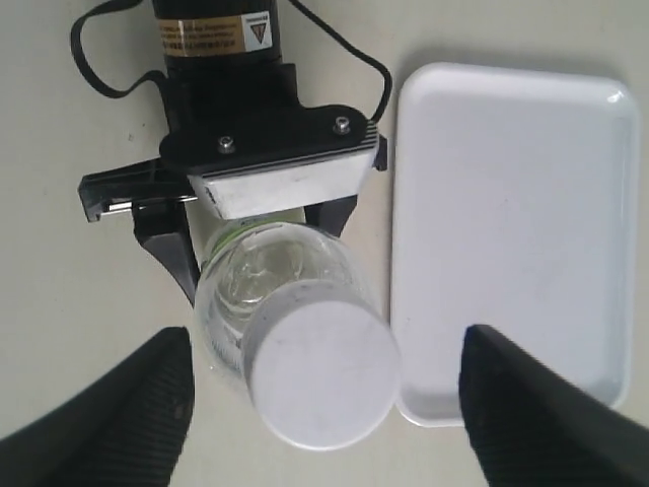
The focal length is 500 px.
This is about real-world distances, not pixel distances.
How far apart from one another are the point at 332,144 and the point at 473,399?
10.9 centimetres

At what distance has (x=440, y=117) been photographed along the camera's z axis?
1.219 feet

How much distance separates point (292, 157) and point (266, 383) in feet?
0.303

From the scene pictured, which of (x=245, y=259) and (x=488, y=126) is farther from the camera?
(x=488, y=126)

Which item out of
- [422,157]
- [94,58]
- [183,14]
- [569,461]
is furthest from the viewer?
[422,157]

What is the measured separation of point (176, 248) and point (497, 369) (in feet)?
0.640

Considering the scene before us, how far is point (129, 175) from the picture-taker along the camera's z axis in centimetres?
26.1

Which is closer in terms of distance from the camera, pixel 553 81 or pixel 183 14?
pixel 183 14

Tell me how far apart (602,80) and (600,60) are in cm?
1.6

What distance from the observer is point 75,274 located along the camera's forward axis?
1.098 feet

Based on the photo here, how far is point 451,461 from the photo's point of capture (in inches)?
15.10

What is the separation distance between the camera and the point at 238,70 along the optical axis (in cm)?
22.6

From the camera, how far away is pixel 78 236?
0.334 m

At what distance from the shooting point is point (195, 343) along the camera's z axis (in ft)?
1.147

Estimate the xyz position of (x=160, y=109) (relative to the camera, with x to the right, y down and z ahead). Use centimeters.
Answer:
(-11.0, -7.8, 33.9)

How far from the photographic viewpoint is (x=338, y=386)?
121mm

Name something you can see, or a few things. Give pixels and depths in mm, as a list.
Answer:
- small round white screw cap [322,378]: 121 mm

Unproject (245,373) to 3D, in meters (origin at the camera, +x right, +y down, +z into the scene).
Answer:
(-0.019, 0.036, 0.121)
